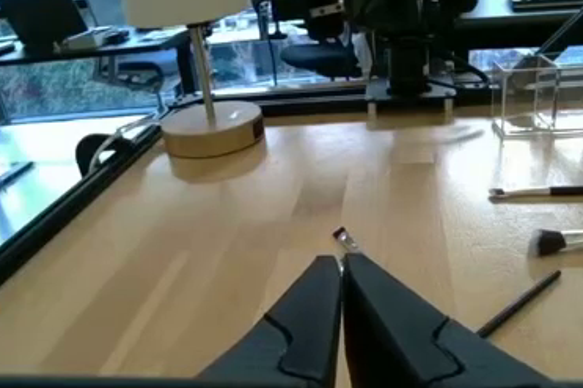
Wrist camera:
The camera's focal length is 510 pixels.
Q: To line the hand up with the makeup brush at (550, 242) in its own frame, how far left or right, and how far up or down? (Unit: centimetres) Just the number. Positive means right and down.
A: 18.5, 11.7
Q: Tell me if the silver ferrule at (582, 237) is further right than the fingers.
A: yes
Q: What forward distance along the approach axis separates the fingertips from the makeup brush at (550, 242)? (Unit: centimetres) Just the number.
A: 25.6
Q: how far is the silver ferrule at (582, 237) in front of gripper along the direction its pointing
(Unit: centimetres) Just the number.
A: 26.3
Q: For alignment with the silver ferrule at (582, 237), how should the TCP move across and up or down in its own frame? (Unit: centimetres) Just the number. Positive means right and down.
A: 21.3, 11.7
